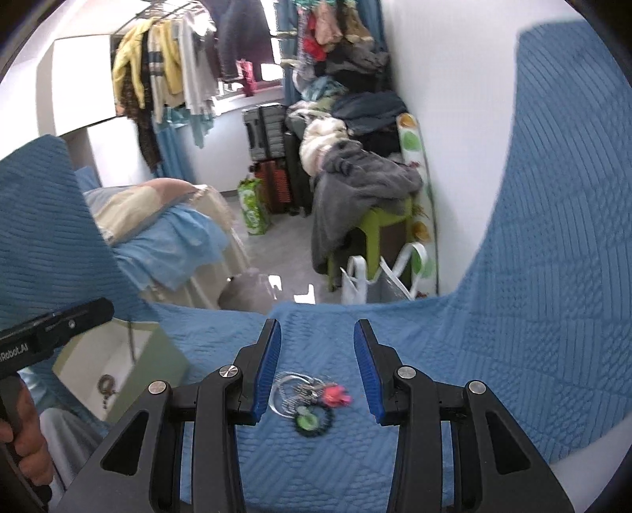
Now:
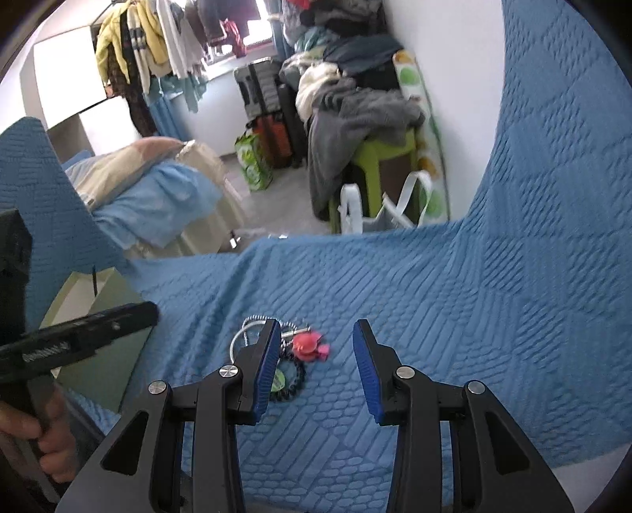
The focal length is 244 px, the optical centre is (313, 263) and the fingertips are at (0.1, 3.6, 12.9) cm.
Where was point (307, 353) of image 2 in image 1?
[334, 401]
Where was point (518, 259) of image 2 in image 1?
[492, 330]
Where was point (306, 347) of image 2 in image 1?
[333, 397]
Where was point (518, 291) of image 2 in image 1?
[489, 354]
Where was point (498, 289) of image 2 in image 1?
[474, 351]
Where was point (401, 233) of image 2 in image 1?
[402, 306]
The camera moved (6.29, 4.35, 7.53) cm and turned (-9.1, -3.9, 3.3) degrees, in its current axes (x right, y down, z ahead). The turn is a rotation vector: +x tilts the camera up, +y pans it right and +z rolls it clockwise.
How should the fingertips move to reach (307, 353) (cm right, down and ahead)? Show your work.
In image 1: (334, 401)
Lens distortion: too large to triangulate
Estimated depth ~ 22.8 cm
Right of the camera ~ -0.5 cm
Down from the camera ~ 8.8 cm
Offset = (right, down, depth) - fingertips = (-0.5, 8.8, 22.8) - (0.1, 3.6, 12.9) = (-0.6, 5.2, 9.9) cm
If I closed now, would that point be between the fingertips? no
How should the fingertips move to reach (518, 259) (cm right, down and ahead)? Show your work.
In image 1: (492, 330)
Lens distortion: too large to triangulate
Estimated depth ~ 18.7 cm
Right of the camera ~ 21.4 cm
Down from the camera ~ -0.5 cm
Offset = (right, down, depth) - fingertips = (21.4, -0.5, 18.7) - (0.1, 3.6, 12.9) = (21.3, -4.1, 5.8) cm
If I closed now, would that point be between the fingertips? no
